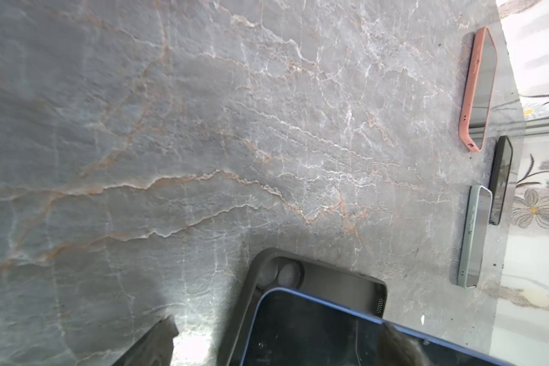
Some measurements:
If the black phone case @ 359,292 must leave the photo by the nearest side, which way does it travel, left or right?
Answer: Right.
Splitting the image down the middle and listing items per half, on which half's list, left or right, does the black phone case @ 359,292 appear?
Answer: Right.
